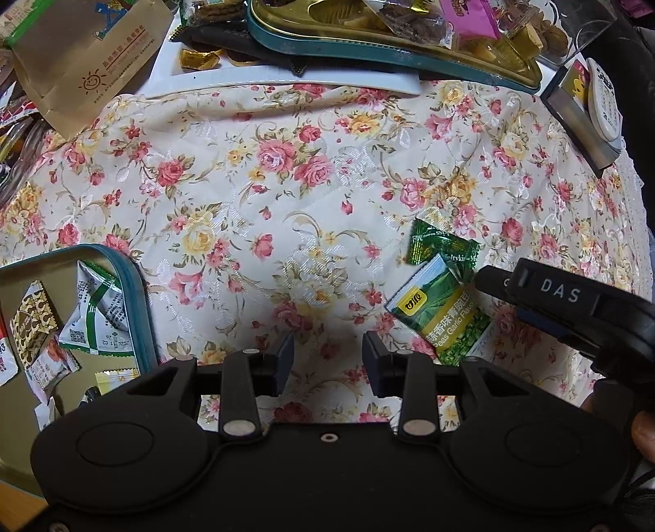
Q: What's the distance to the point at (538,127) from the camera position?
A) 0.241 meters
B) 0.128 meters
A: A
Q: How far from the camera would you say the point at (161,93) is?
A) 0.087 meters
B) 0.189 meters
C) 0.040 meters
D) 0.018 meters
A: B
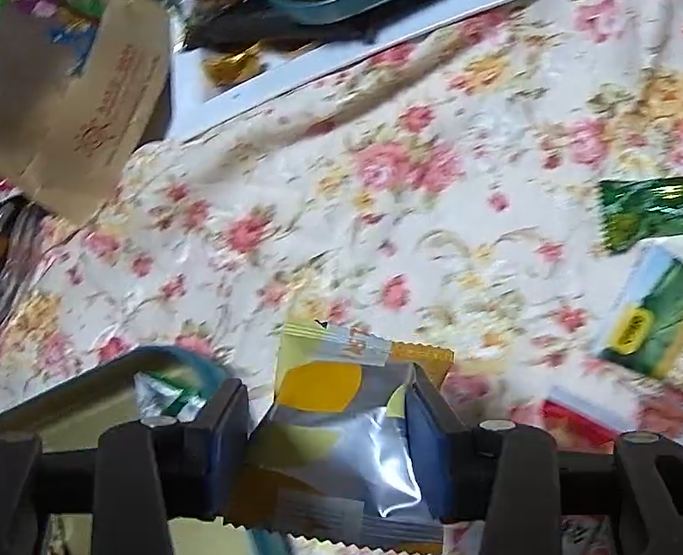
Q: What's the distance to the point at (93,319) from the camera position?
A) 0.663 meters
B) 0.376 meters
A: B
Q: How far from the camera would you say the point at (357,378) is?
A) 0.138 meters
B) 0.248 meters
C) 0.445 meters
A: A
